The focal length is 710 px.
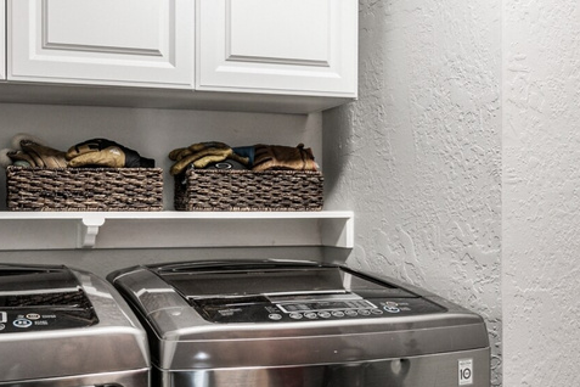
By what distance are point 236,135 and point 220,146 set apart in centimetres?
20

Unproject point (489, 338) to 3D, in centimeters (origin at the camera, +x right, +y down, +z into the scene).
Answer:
(40, 30, 148)

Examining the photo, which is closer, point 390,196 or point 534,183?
point 534,183

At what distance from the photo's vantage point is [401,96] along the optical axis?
5.86 ft

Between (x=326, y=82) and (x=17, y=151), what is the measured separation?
79 centimetres

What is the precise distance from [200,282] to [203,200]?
306 millimetres

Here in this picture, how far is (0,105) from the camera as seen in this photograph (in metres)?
1.82

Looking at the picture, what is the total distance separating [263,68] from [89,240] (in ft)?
1.98

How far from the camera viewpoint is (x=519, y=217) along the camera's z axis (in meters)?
1.50

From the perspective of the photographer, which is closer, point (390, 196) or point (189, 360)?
point (189, 360)

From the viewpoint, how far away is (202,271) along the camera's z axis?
1.70 meters

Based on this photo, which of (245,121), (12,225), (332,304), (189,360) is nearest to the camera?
(189,360)

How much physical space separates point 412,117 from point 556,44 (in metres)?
0.33

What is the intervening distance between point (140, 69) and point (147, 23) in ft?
0.35

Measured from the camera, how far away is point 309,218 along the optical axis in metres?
1.97

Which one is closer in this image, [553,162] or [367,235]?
[553,162]

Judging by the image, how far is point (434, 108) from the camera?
167 centimetres

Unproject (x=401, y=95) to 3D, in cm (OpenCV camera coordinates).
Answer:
(26, -23, 179)

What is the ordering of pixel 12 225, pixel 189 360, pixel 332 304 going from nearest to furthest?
1. pixel 189 360
2. pixel 332 304
3. pixel 12 225

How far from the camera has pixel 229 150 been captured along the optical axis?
1.89 m

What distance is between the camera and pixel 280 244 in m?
2.11

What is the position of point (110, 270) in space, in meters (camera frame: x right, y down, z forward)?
(-0.50, 0.21, 1.90)

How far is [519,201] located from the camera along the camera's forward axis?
150cm
